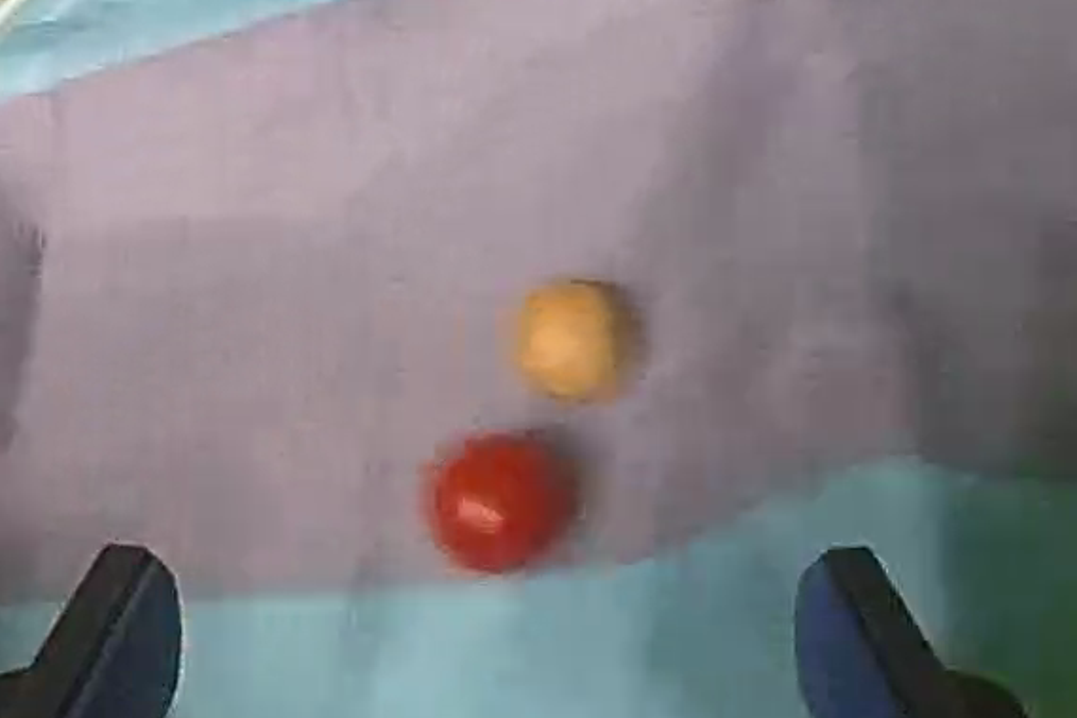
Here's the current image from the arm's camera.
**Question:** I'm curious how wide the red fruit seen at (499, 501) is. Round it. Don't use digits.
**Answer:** three centimetres

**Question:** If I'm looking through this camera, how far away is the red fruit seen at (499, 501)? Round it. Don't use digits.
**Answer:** twenty-three centimetres

